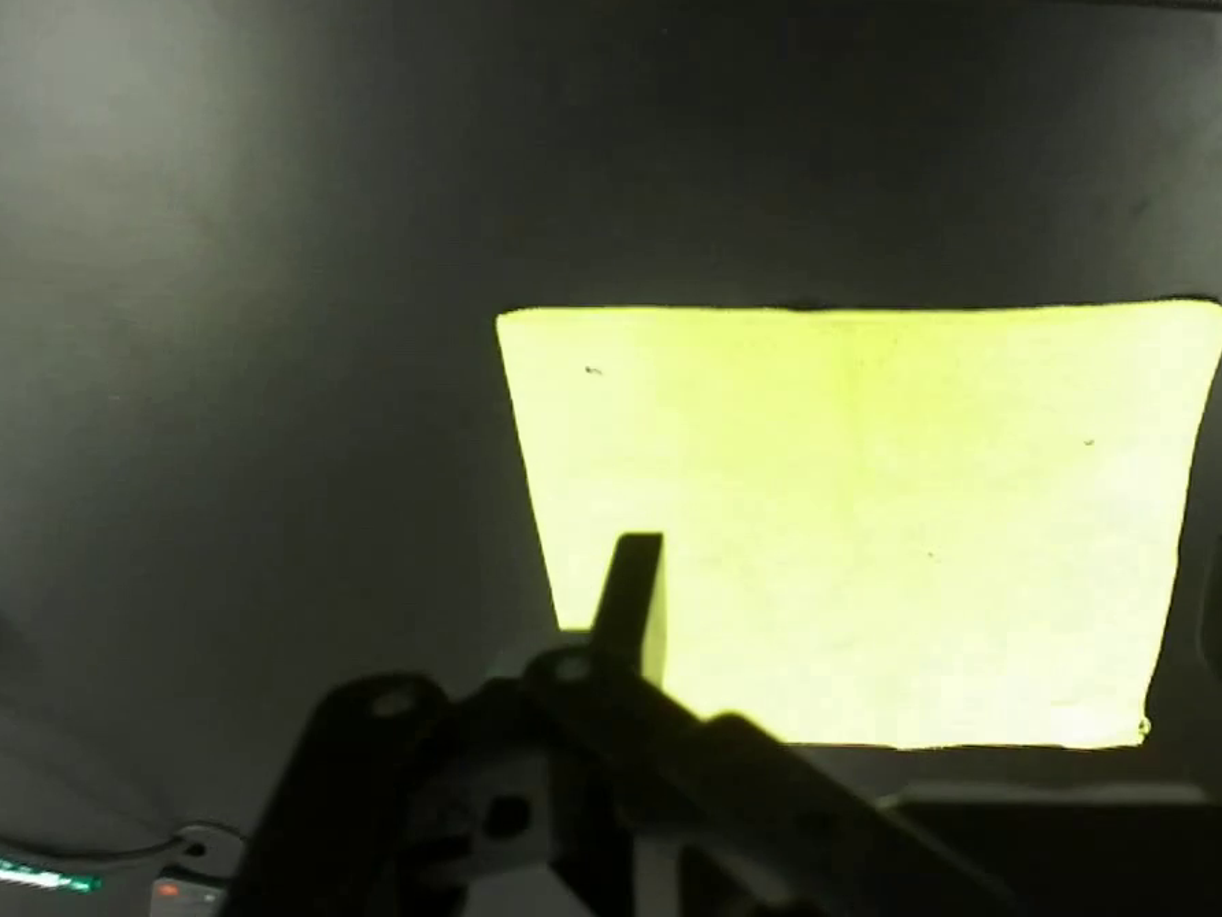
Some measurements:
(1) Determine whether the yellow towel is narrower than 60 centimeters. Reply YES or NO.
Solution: YES.
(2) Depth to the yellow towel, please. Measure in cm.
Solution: 54.3 centimeters.
